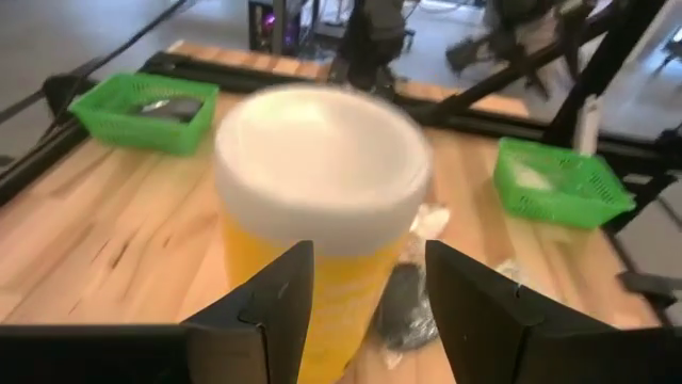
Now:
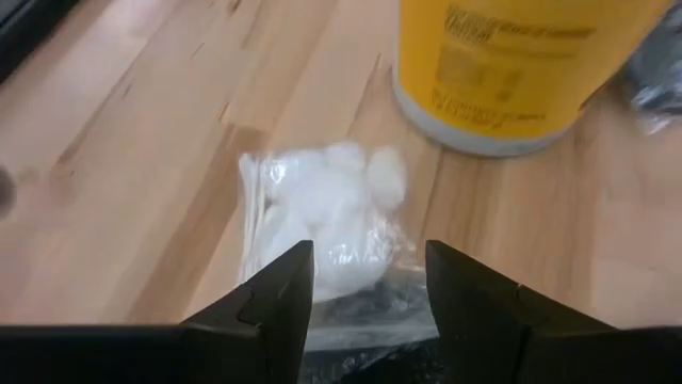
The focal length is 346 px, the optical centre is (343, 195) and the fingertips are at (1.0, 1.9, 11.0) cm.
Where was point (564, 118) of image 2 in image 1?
[336, 375]
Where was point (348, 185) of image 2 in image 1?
out of view
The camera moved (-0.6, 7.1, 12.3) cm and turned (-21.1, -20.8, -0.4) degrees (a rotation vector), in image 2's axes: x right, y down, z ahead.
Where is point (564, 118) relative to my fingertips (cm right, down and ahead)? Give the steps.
In image 1: (336, 375)
Lens distortion: small
Corrected for the turn = (336, 375) rotated by (21.1, 20.8, 0.4) degrees = (460, 239)
Disparity in y = 239 - 118 = 121 px
Pixels from centre = 239 - 195 = 44 px
Depth = (focal length * move down - pixels from centre * move ahead) / disparity = (346 * 7.1 - 44 * 12.3) / 121 = (2456.6 - 541.2) / 121 = 1915.4 / 121 = 15.8 cm
Right of the camera ≈ 10.2 cm
Down from the camera ≈ -3.6 cm
Offset = (right, down, depth) - fingertips = (10.2, -3.6, 15.8) - (1.0, 1.9, 11.0) = (9.2, -5.5, 4.8) cm
Would closing now pinch that exact spot? no
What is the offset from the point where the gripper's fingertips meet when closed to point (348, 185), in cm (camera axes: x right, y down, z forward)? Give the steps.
In image 1: out of view, so can't triangulate
Depth ≈ 16.2 cm
Right of the camera = (x - centre x) * depth / focal length = (348 - 343) * 16.2 / 346 = 0.2 cm
Down from the camera = (y - centre y) * depth / focal length = (185 - 195) * 16.2 / 346 = -0.5 cm
Offset = (right, down, depth) - fingertips = (0.2, -0.5, 16.2) - (1.0, 1.9, 11.0) = (-0.8, -2.4, 5.2) cm
Would closing now pinch that exact spot? no
